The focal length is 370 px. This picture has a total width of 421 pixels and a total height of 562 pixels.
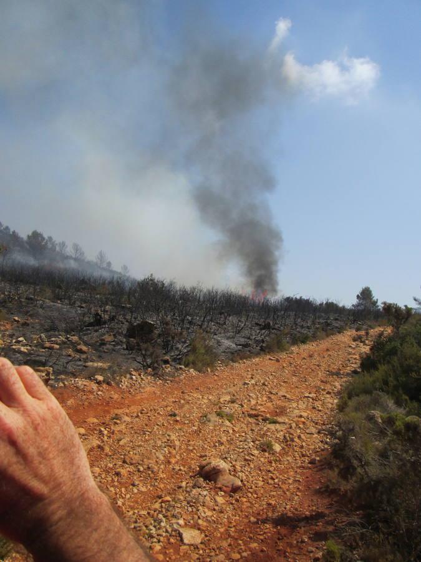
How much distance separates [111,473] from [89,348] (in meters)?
5.67

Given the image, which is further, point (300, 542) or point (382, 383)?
point (382, 383)

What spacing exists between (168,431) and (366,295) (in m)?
34.4

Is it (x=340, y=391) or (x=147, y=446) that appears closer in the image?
(x=147, y=446)

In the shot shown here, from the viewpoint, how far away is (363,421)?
5191 millimetres

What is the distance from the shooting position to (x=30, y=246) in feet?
188

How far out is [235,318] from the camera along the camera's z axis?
18.1 m

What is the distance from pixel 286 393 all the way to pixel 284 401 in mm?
583

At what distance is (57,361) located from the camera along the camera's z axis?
317 inches

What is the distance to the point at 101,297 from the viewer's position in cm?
1758

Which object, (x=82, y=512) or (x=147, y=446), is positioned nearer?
(x=82, y=512)

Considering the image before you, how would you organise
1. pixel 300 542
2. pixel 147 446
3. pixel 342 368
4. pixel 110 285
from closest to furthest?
pixel 300 542 < pixel 147 446 < pixel 342 368 < pixel 110 285

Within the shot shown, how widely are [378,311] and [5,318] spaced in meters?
27.6

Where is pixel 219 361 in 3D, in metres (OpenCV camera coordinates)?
(0.26, 2.35, 10.78)

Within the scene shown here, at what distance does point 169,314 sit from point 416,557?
13.0 m

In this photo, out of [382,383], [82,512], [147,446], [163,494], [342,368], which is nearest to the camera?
[82,512]

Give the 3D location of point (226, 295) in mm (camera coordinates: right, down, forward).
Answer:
(949, 854, 22422)

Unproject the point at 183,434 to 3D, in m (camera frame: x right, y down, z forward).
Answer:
(-0.41, 2.28, 5.49)

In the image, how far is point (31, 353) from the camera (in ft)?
27.4

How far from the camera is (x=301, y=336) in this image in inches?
640

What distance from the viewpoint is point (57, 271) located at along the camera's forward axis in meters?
33.4

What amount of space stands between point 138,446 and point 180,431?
764 millimetres

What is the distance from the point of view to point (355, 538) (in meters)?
2.97
